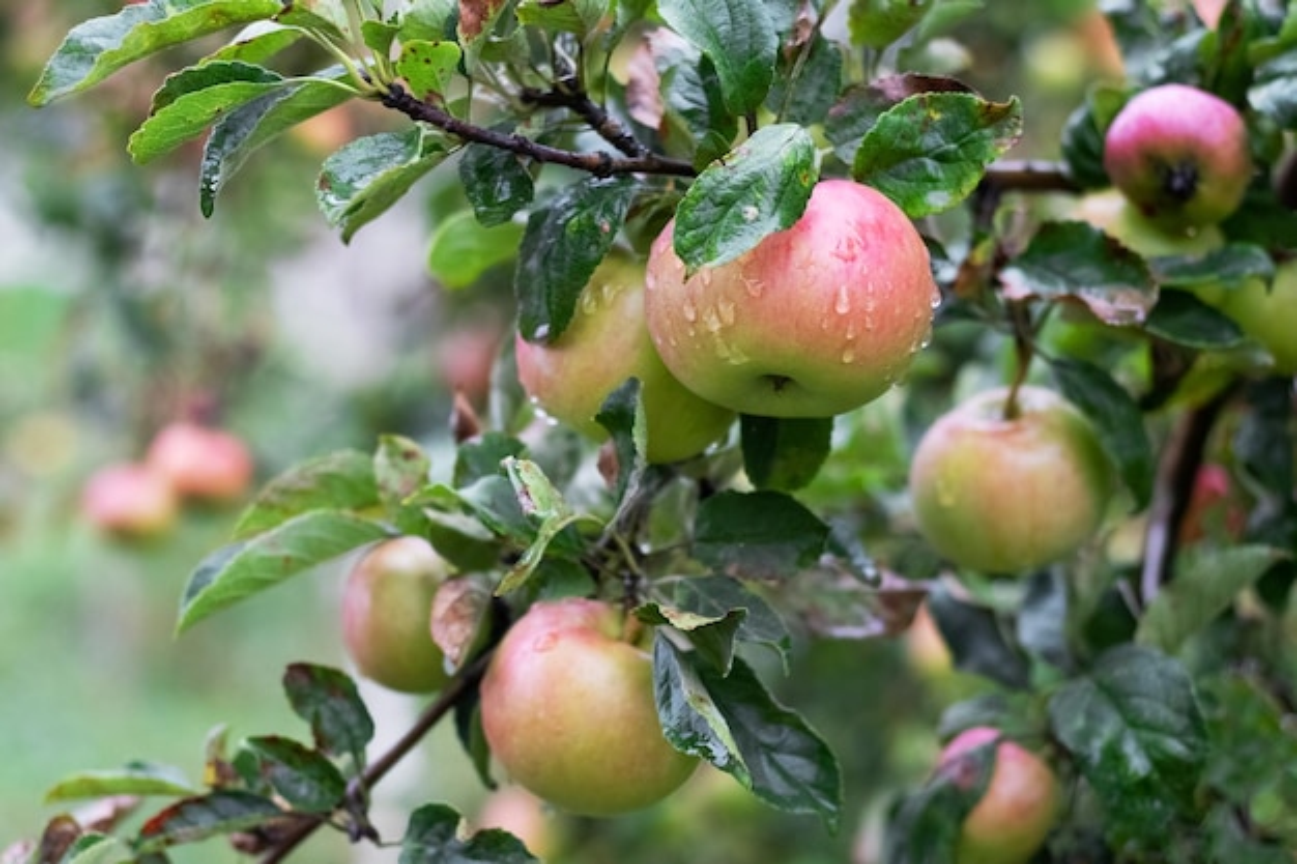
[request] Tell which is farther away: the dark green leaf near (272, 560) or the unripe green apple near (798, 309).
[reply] It's the dark green leaf.
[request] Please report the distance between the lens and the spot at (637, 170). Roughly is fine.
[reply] I'd say 588 millimeters.
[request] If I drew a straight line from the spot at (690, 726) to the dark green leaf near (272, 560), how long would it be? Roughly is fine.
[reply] Somewhere around 148 millimeters.
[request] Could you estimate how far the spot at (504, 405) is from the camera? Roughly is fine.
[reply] Roughly 714 millimeters from the viewpoint.
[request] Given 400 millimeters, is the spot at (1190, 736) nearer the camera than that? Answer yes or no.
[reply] no
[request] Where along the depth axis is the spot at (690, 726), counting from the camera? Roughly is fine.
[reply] Its depth is about 565 millimeters.
